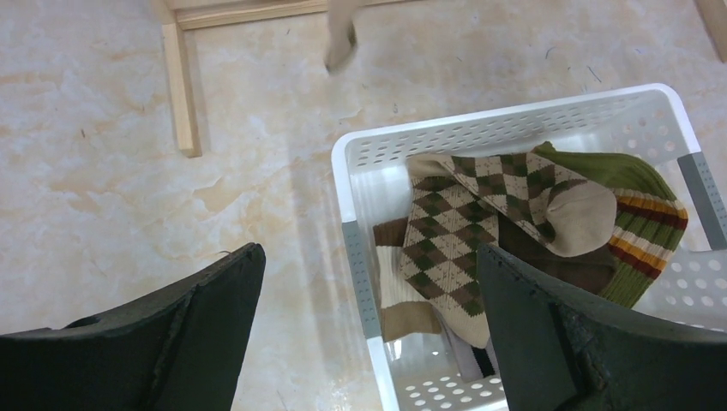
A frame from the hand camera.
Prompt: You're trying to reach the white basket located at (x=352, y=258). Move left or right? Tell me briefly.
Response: Easy: left.

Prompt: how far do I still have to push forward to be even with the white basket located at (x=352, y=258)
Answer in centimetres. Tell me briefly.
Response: Close to 5.5 centimeters.

